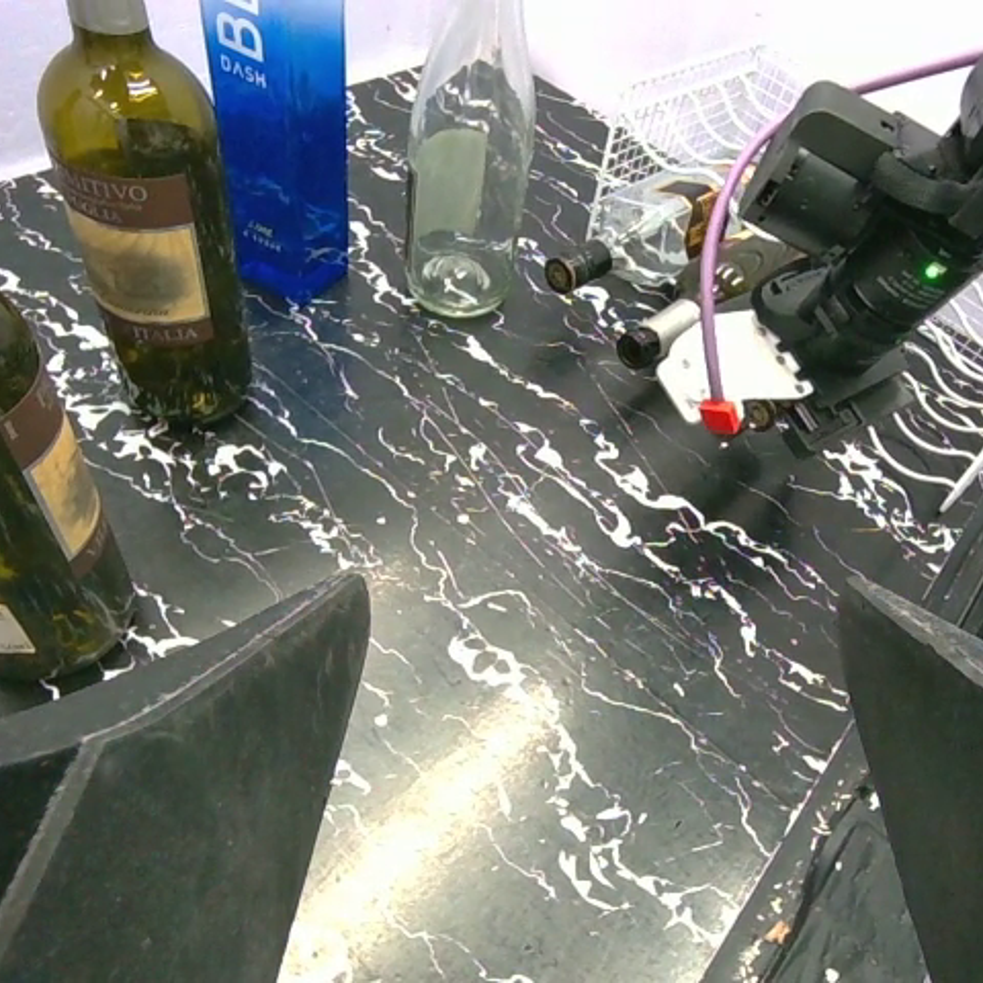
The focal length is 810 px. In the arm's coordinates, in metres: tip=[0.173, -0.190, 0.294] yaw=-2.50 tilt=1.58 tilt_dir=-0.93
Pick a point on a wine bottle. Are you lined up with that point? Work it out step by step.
Wine bottle: pixel (50, 582)
Spot straight below the gripper: (454, 934)
Error right in the picture ≈ -0.189 m
Error up in the picture ≈ 0.104 m
Picture right, in the arm's axes = (cos(yaw), sin(yaw)) = (cos(-2.50), sin(-2.50)) = (-0.801, -0.598)
Picture up, in the arm's axes = (-sin(yaw), cos(yaw)) = (0.598, -0.801)
Move = error right · picture right + error up · picture up = -0.189 · (-0.801, -0.598) + 0.104 · (0.598, -0.801) = (0.214, 0.030) m
New position = tip + move = (0.173, -0.190) + (0.214, 0.030) = (0.387, -0.160) m
Distance to move = √(0.214² + 0.030²) = 0.216 m
Lined up (within 0.02 m)? 0.216 ≥ 0.02, so no
